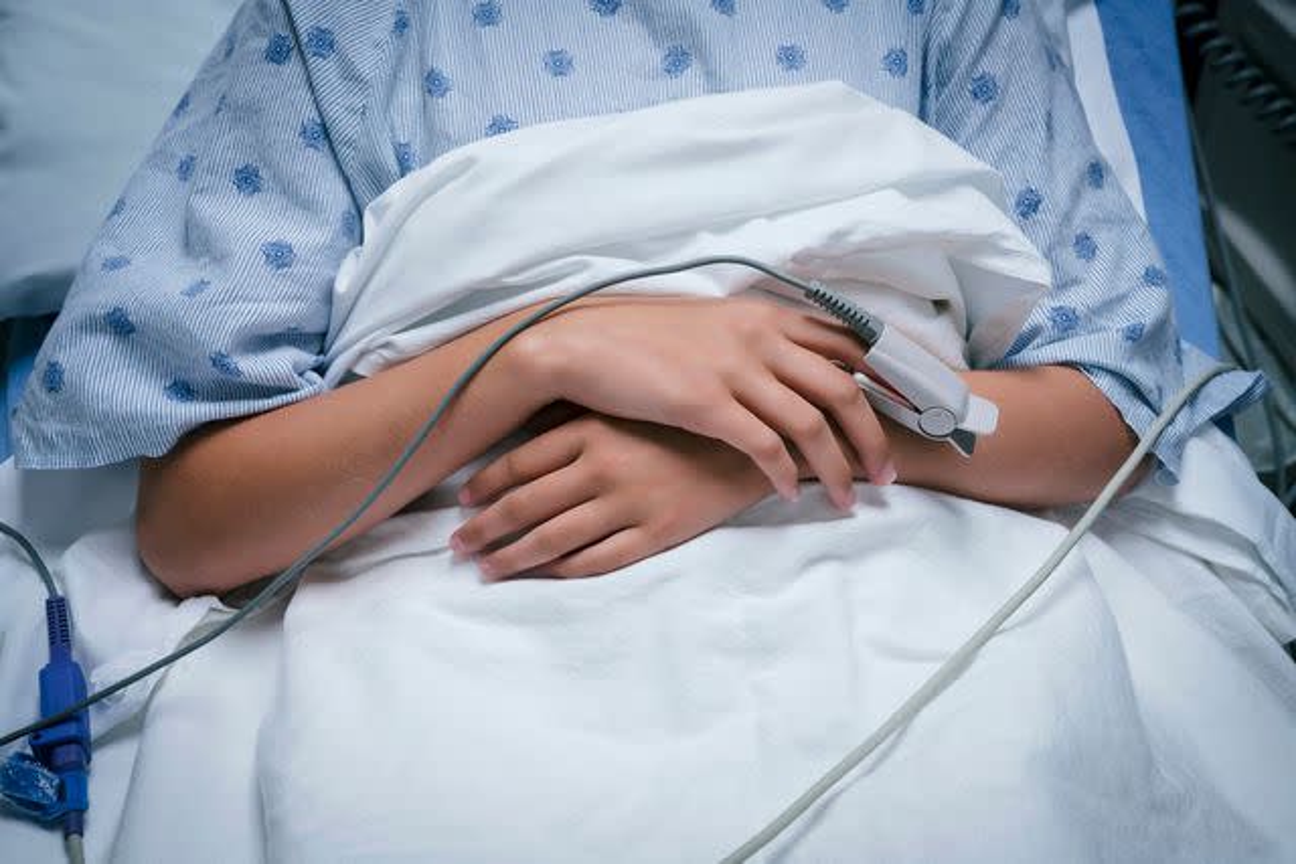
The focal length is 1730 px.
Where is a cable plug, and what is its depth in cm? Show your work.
Position in the image: (69, 731)
Opposite edges: (55, 595), (71, 832)
Apparent size = √((71 - 55)² + (832 - 595)²) = 238 px
Real size ≈ 11.5 cm
Distance from the camera = focal length · real size / apparent size = 1730 · 11.5 / 238 = 83.6 cm
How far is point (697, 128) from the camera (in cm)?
88.0
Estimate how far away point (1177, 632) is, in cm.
88.1
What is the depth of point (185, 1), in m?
1.19
